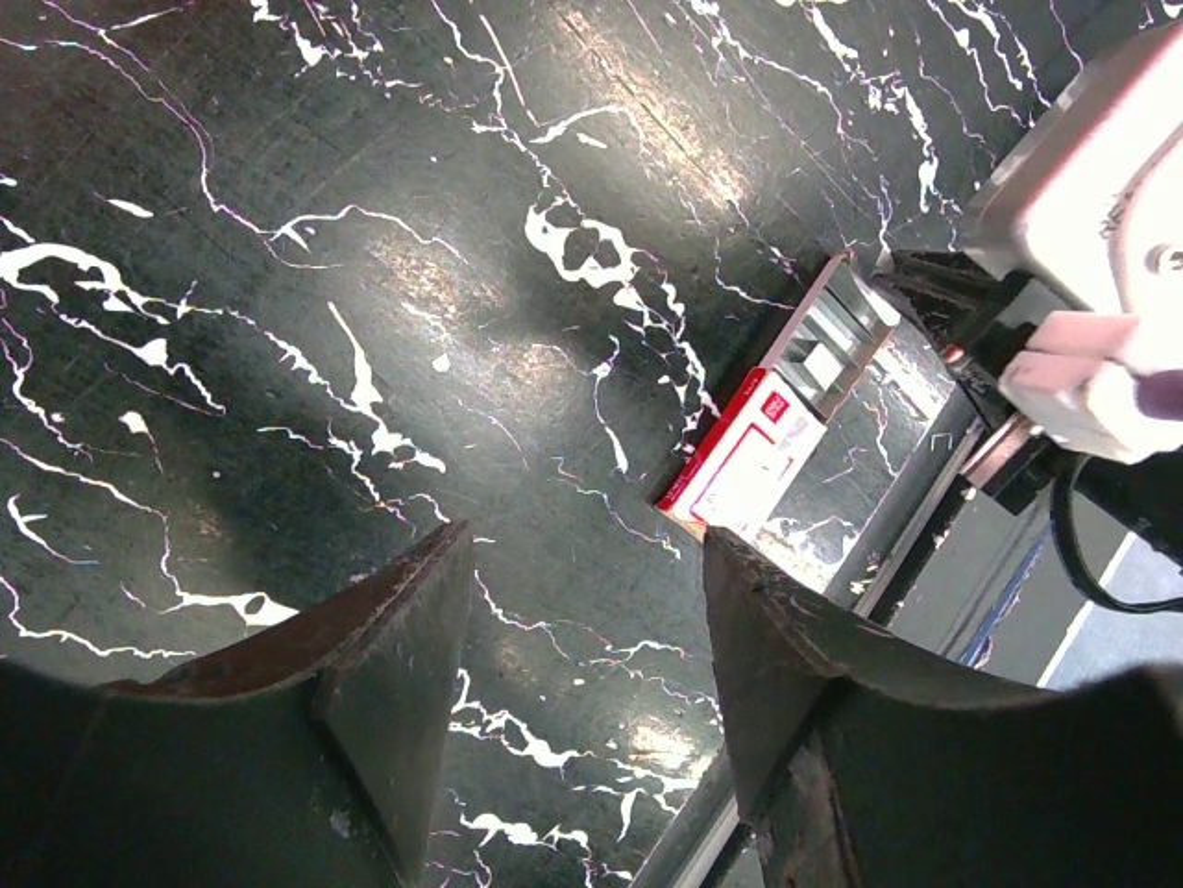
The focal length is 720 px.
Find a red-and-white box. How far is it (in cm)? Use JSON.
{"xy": [736, 476], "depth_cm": 27.8}
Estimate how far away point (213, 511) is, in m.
0.219
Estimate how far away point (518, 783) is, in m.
0.277
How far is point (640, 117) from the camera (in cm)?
25.0
